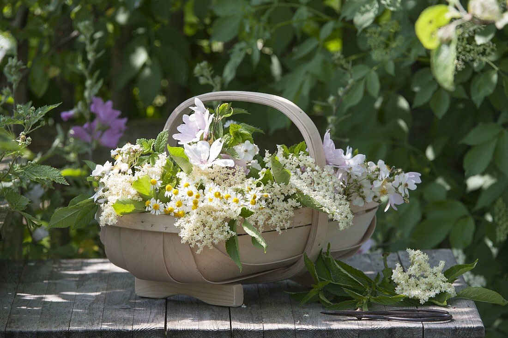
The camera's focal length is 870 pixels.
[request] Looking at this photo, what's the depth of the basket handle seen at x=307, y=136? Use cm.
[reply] 114.9cm.
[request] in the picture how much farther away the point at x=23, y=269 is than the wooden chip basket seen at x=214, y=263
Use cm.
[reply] 22.1cm.
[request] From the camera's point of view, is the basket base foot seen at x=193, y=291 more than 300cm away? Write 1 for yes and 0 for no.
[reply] 0
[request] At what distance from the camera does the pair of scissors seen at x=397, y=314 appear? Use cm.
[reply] 113.6cm.
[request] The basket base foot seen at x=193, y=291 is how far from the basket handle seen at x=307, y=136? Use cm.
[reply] 26.5cm.
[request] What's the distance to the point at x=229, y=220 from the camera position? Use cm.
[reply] 110.0cm.
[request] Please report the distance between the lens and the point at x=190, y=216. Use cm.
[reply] 108.3cm.
